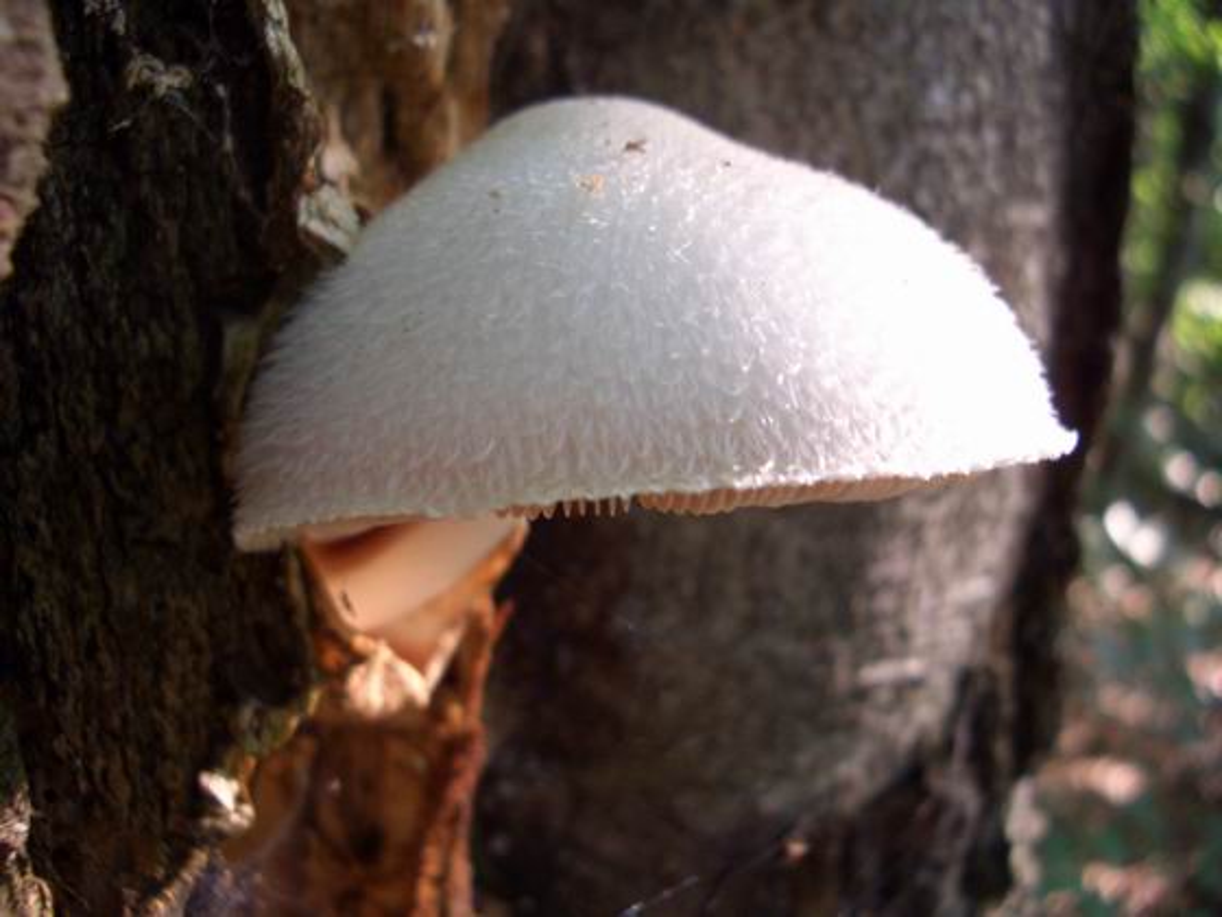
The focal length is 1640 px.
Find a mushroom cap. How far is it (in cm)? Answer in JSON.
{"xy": [636, 341], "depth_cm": 23.2}
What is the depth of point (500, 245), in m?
0.245
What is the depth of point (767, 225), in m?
0.251
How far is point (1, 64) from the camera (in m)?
0.215
